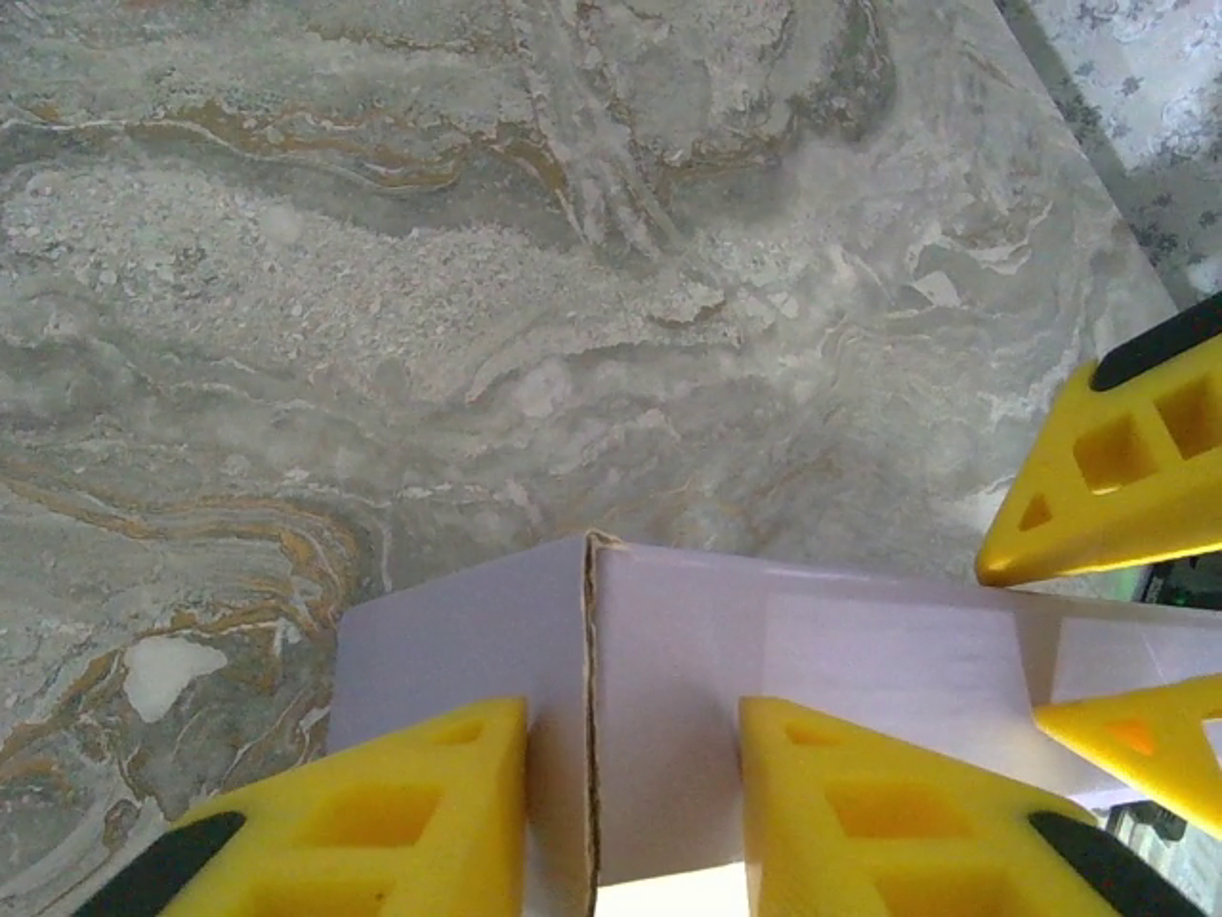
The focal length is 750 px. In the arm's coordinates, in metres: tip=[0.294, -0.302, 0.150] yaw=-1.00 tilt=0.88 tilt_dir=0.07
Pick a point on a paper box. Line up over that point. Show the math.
Paper box: at (634, 644)
Spot straight below the gripper: (630, 741)
Gap right in the picture ≈ -0.004 m
Gap up in the picture ≈ 0.011 m
Picture right, in the arm's axes = (cos(yaw), sin(yaw)) = (cos(-1.00), sin(-1.00)) = (0.540, -0.841)
Picture up, in the arm's axes = (-sin(yaw), cos(yaw)) = (0.841, 0.540)
Move = gap right · picture right + gap up · picture up = -0.004 · (0.540, -0.841) + 0.011 · (0.841, 0.540) = (0.007, 0.009) m
Target = tip + move = (0.294, -0.302) + (0.007, 0.009) = (0.301, -0.293) m
Distance to move = √(0.007² + 0.009²) = 0.011 m
Lined up already (within 0.02 m)? 0.011 < 0.02, so yes
